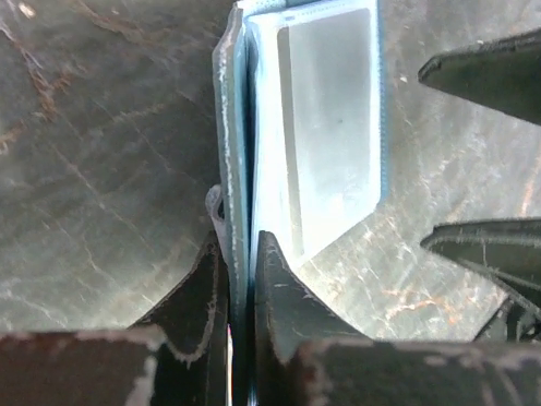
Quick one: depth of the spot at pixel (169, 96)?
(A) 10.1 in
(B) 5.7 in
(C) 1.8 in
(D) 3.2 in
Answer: (B) 5.7 in
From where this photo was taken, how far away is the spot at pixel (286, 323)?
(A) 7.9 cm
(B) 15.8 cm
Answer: (A) 7.9 cm
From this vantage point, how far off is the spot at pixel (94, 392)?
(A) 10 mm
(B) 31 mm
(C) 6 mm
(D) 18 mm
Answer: (B) 31 mm
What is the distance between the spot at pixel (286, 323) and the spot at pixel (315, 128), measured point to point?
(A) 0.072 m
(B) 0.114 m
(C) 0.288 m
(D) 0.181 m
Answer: (B) 0.114 m
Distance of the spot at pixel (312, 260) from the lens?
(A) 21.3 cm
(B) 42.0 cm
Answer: (A) 21.3 cm
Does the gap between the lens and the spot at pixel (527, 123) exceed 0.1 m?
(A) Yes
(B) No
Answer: (A) Yes
